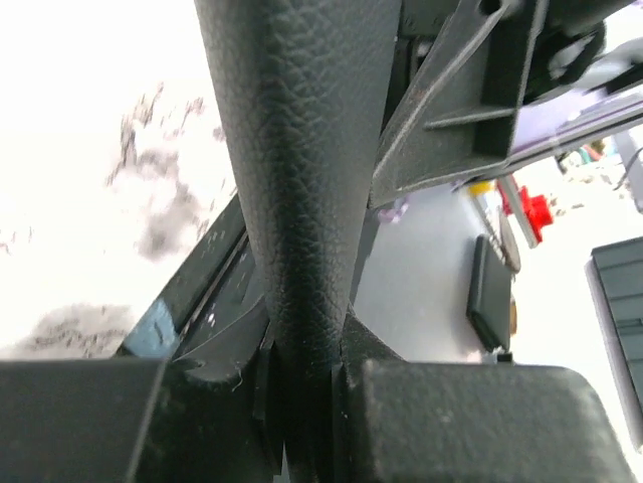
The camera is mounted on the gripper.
[request] Work out how far the point at (617, 38) is from the camera's viewpoint. I need it in cm.
[reply] 31.2
[request] Say which is more distant from the camera: the point at (571, 360) or the point at (84, 223).
[reply] point at (571, 360)
[request] Checking: how far is the point at (84, 223) from the point at (140, 84)? I need it in cm.
[reply] 10.4
